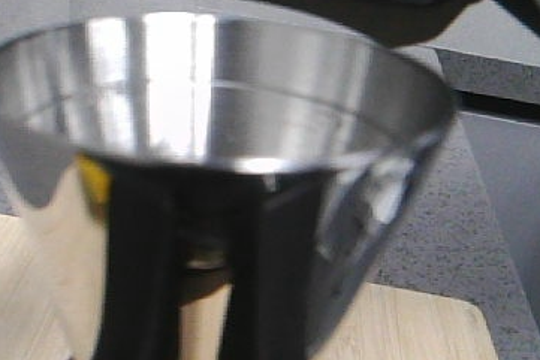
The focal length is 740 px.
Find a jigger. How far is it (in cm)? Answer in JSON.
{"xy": [214, 171], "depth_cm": 5.8}
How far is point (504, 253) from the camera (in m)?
0.416
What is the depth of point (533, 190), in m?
0.800
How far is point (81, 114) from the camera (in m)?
0.106
